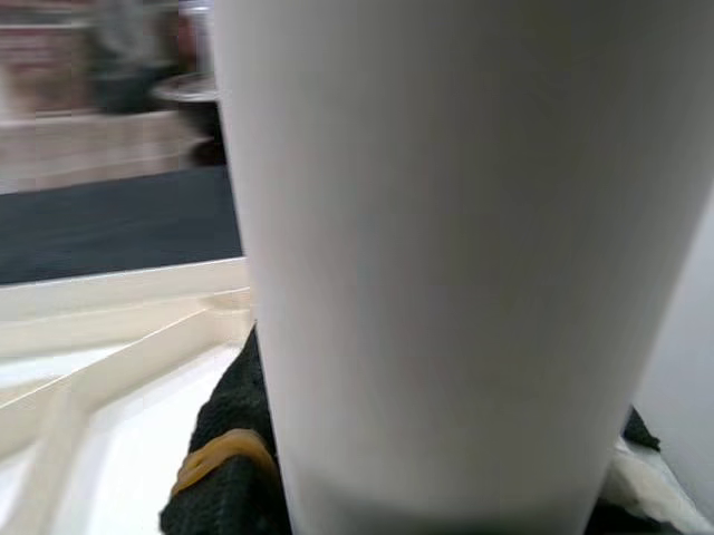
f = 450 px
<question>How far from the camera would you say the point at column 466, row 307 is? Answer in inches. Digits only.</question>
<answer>2.0</answer>
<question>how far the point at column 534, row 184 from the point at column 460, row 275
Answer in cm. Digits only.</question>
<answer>1.2</answer>
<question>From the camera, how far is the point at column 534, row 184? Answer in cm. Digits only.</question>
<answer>4.5</answer>
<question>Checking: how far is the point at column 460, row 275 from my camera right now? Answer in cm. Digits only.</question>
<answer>5.0</answer>
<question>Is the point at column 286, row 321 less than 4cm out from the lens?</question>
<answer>no</answer>
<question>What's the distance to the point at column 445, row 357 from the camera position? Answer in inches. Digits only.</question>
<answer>2.2</answer>
